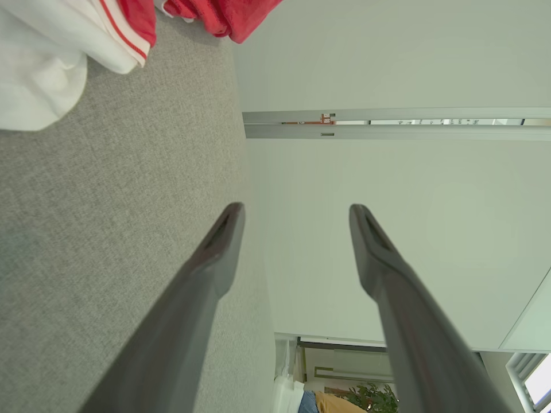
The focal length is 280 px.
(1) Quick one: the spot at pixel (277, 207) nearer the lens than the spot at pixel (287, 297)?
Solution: Yes
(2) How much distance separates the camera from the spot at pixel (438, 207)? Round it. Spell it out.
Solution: Eighty-one centimetres
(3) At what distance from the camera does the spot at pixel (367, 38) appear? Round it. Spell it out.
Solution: Sixty centimetres
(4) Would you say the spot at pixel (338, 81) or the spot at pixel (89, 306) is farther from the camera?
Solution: The spot at pixel (338, 81)
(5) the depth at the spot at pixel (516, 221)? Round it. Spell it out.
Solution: Seventy-nine centimetres
